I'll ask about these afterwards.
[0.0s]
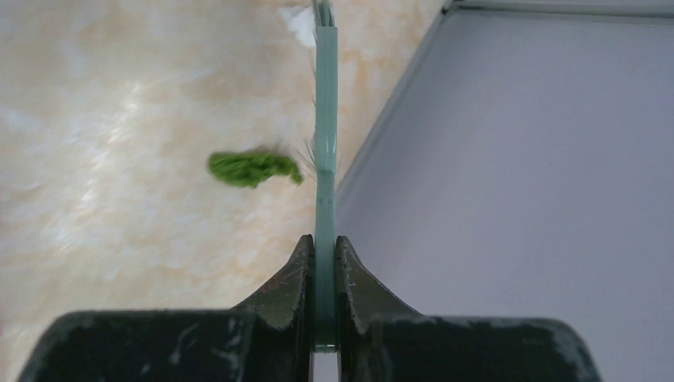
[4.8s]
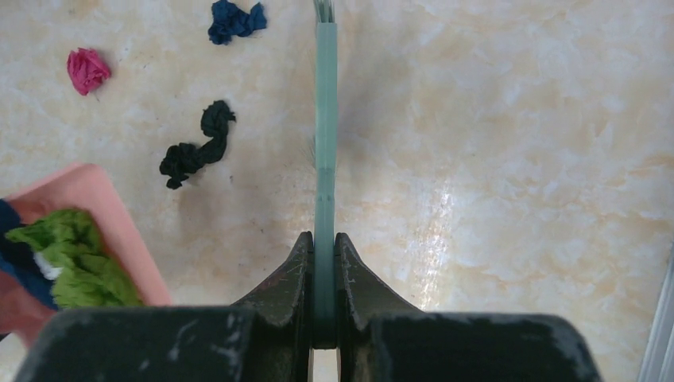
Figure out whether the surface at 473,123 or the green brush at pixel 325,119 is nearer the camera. The green brush at pixel 325,119.
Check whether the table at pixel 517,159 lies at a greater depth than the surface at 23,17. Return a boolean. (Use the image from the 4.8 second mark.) False
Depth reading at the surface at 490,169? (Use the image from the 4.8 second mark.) About 11.3 in.
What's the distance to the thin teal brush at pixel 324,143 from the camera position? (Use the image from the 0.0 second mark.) About 5.6 in.
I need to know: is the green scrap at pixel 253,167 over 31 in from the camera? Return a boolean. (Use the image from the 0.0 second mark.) False
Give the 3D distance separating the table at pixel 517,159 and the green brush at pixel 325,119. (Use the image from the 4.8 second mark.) About 8.1 in.
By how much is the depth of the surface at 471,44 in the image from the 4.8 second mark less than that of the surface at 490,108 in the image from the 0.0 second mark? 5.2 in.
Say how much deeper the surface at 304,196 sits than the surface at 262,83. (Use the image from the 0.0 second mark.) About 3.6 in.
